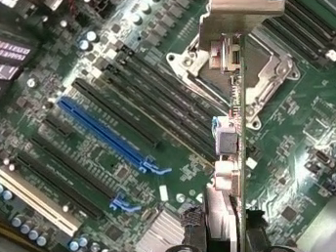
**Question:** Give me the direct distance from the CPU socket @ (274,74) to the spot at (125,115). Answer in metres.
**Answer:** 0.134

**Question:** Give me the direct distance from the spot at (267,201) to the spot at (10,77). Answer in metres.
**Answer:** 0.247

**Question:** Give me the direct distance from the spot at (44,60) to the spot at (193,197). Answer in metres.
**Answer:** 0.177

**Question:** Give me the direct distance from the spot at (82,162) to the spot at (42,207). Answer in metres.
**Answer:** 0.049

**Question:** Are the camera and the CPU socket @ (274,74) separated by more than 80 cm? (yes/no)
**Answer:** no

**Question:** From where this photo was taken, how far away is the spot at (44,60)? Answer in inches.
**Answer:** 13.5

